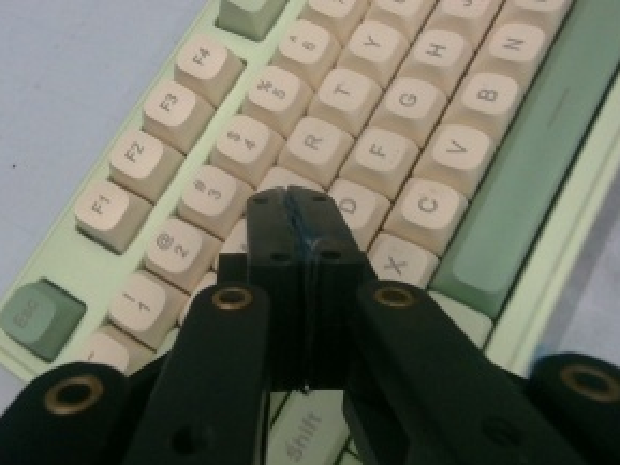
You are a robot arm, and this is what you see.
What width must the gripper clear to close on the green Esc key? Reply in plain English.

I'd say 1.9 cm.

how far the green Esc key seen at (35, 316) from the darker green space bar seen at (535, 161)
Reply in plain English.

Estimated: 14.3 cm.

